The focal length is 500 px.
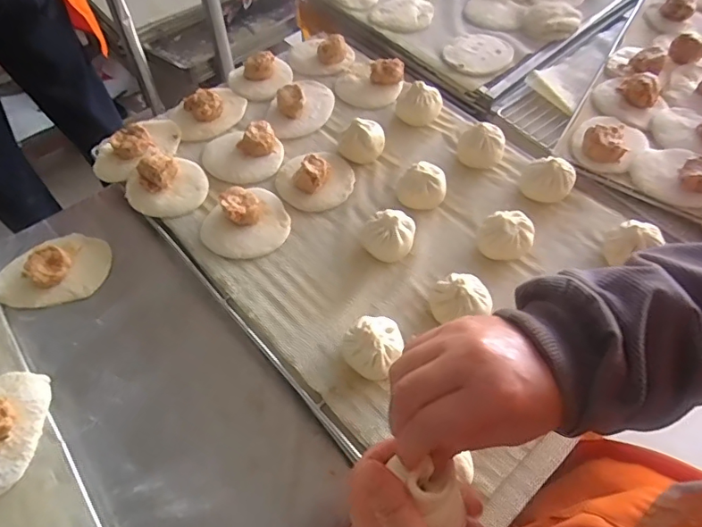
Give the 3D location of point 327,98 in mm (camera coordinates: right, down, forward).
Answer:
(-32, -224, 676)

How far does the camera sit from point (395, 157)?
2.030 feet

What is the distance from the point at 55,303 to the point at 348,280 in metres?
0.315

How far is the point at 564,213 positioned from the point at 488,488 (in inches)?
12.54

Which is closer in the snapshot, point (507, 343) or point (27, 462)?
point (507, 343)

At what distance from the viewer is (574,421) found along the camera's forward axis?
0.279m

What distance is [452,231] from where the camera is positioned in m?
0.552

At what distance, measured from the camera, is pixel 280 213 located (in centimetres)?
56.2

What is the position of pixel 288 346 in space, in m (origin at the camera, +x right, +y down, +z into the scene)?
(-0.059, 0.078, 0.470)

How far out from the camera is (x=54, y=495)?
41.2cm

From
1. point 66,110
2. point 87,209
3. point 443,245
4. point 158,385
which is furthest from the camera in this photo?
point 66,110

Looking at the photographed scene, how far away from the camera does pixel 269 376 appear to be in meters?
0.489

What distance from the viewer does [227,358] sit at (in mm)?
499

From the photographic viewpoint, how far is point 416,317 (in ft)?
1.614

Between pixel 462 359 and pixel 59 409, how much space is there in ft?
1.350

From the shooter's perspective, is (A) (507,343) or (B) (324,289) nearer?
(A) (507,343)

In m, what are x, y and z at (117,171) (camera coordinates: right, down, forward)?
(-0.278, -0.110, 0.591)

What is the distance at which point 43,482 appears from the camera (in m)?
0.416

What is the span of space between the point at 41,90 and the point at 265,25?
96.9 centimetres

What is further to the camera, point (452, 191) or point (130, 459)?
point (452, 191)

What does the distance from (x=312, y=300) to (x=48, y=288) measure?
11.37 inches

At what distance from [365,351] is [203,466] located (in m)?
0.180

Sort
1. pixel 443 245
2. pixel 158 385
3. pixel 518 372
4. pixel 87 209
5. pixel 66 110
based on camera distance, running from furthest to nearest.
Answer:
pixel 66 110 > pixel 87 209 > pixel 443 245 > pixel 158 385 > pixel 518 372
